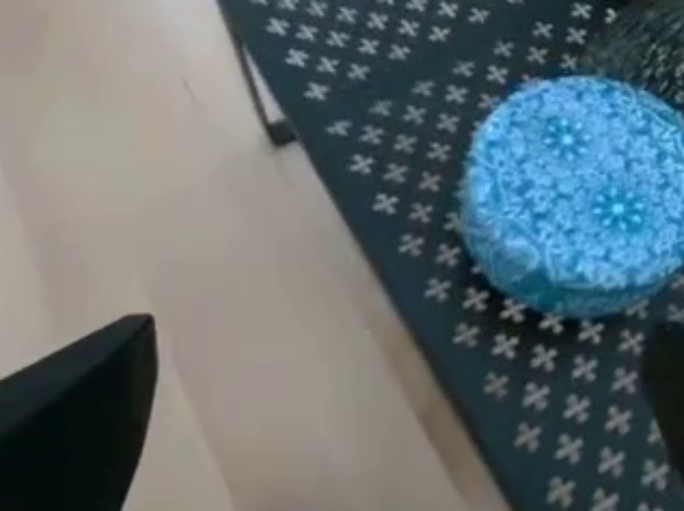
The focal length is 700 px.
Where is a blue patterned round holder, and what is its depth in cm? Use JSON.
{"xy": [587, 192], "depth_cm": 17.7}
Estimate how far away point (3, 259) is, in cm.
37.7
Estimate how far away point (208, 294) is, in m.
0.36
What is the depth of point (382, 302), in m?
0.35
